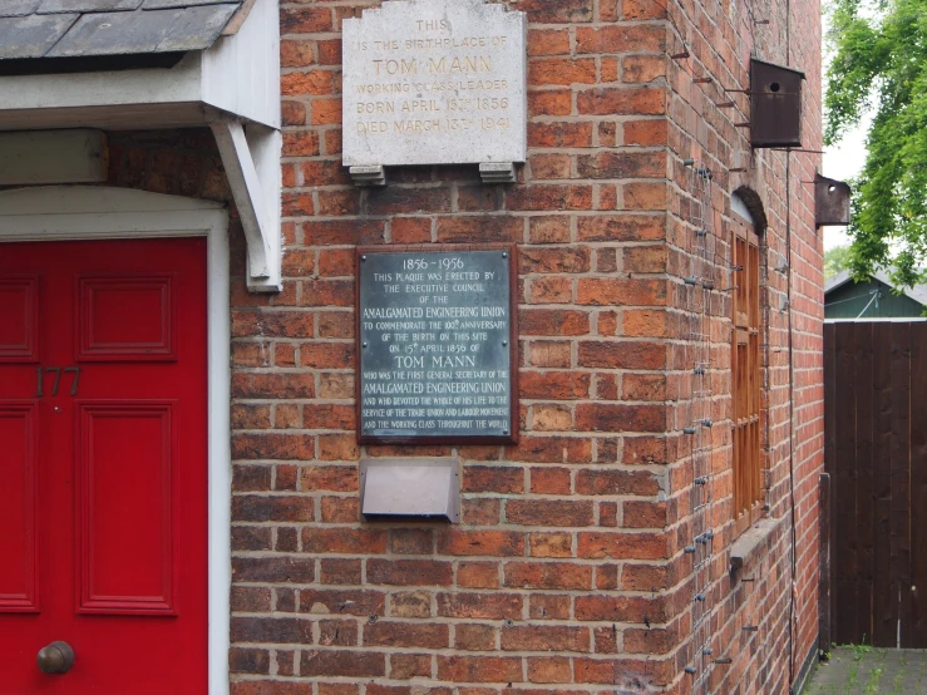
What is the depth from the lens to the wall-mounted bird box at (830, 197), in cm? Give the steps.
Edge pixels: (820, 174), (820, 226)
Physical span across the line of sight ≈ 35.3 cm
Span in pixels = 226 - 174 = 52 px
Focal length ≈ 1390 px
Distance = focal length * physical span / span in pixels = 1390 * 35.3 / 52 = 943.6 cm
